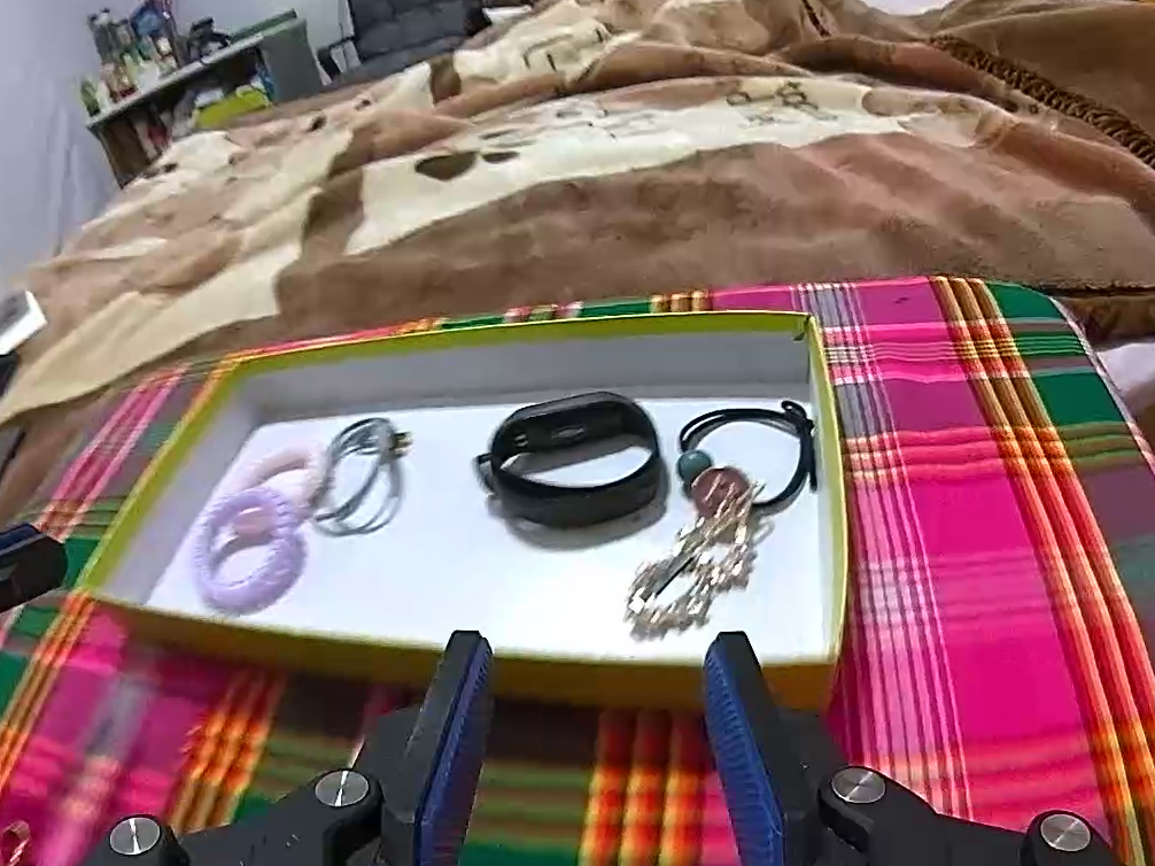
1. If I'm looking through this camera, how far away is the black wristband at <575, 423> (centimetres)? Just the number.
26.7
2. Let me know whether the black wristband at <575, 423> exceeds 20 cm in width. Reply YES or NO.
NO
